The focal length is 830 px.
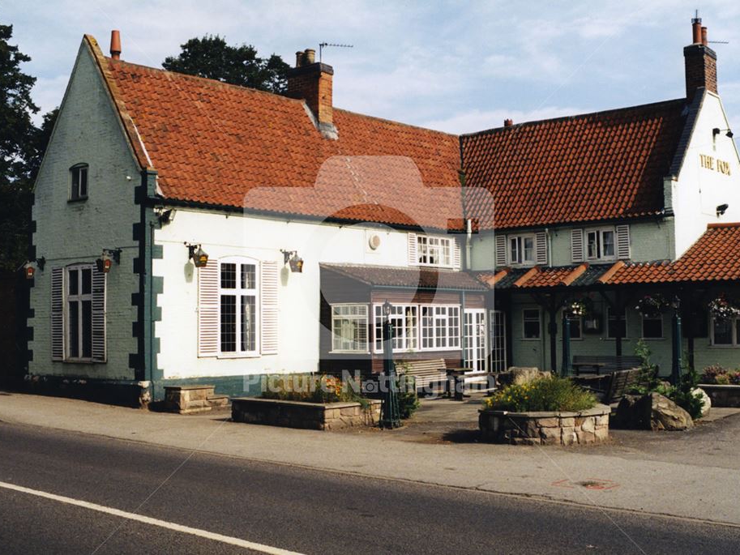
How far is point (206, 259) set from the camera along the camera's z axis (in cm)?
2063

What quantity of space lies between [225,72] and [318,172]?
22475 mm

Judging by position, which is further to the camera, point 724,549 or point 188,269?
point 188,269

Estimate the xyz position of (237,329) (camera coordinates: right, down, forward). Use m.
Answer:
(-3.49, 1.37, 21.90)

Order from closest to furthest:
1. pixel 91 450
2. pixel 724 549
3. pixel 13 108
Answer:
1. pixel 724 549
2. pixel 91 450
3. pixel 13 108

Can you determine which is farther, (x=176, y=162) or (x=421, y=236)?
(x=421, y=236)

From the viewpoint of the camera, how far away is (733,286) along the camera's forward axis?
2456cm

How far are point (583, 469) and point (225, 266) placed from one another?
12.5m

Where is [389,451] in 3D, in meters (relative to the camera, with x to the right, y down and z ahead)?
(0.32, 2.83, 13.50)

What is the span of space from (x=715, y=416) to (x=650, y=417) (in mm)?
2975

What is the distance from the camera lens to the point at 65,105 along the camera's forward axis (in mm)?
23113

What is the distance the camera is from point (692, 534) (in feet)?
26.2

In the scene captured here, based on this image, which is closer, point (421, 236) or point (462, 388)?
point (462, 388)

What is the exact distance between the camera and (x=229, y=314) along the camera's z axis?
858 inches

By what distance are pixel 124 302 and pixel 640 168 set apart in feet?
56.0

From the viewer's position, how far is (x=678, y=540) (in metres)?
7.74

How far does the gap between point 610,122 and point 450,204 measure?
6.39 metres

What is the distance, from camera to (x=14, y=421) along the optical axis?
17.2 meters

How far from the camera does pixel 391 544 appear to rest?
7465 millimetres

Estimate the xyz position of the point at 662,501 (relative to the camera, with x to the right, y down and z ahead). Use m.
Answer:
(3.36, 2.57, 9.53)

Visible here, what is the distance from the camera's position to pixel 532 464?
478 inches

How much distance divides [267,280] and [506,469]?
39.7 ft

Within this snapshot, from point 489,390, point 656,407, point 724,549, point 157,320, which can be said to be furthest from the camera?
point 489,390
